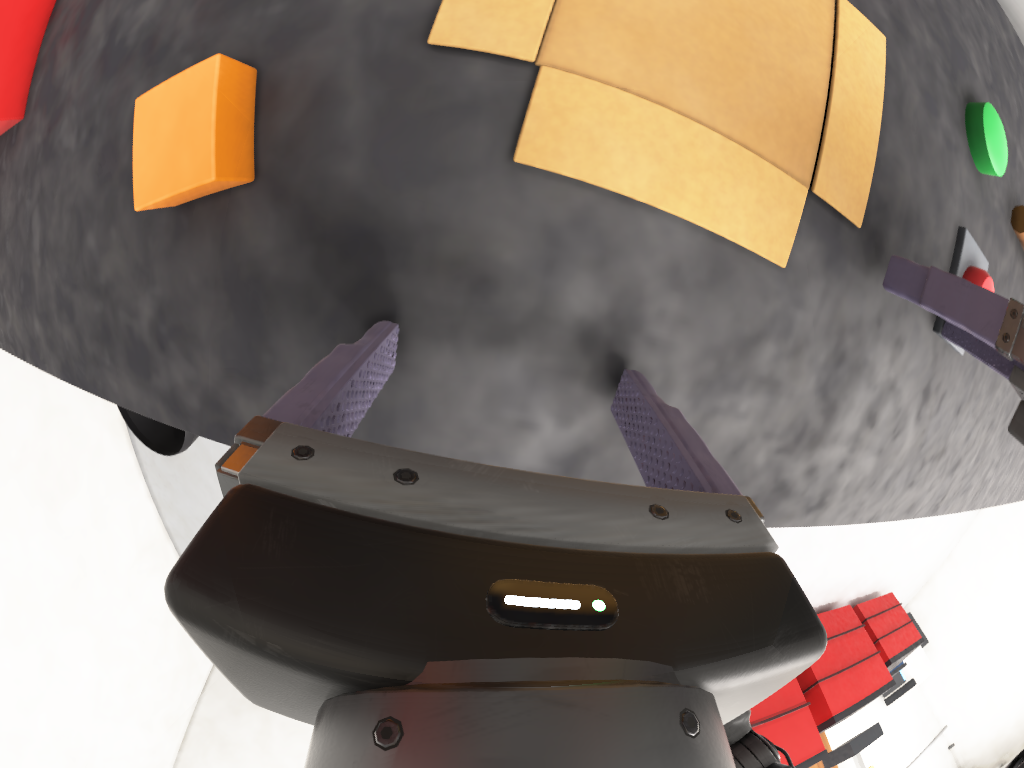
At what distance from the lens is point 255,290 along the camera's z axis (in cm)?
17.5

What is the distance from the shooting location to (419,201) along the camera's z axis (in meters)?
0.16

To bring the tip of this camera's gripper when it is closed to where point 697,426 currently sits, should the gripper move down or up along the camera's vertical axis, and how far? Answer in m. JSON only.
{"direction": "down", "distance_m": 0.033}

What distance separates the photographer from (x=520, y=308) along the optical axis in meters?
0.18

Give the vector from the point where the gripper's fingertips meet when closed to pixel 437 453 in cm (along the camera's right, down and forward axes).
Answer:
(-4.2, 4.8, 3.3)

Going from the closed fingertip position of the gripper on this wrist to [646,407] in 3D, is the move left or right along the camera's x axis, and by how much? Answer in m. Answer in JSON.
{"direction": "right", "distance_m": 0.057}

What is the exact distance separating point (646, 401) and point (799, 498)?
223mm

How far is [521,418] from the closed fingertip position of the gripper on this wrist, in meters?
0.04

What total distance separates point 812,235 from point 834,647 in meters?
3.46

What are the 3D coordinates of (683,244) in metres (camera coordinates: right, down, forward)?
(0.085, -0.069, 0.170)

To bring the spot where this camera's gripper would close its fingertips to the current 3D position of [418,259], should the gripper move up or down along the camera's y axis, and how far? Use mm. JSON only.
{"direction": "up", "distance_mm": 51}

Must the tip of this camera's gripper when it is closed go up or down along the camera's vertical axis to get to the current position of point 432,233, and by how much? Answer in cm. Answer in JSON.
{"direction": "up", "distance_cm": 6.2}

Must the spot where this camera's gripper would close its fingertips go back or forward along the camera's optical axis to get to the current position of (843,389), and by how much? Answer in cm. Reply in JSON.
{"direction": "forward", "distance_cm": 2.1}

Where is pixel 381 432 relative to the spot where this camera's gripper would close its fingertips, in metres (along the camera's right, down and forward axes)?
(-0.074, 0.035, 0.027)

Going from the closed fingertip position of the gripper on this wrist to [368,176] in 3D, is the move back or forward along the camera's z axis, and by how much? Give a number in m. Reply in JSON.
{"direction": "back", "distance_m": 0.031}

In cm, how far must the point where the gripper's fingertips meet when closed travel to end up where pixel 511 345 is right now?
1.3

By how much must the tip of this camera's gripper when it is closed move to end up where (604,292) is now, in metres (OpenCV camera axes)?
(0.046, -0.037, -0.005)

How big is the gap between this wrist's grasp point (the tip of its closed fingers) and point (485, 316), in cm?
2.8

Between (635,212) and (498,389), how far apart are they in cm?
11.3

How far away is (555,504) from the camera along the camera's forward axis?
69 mm
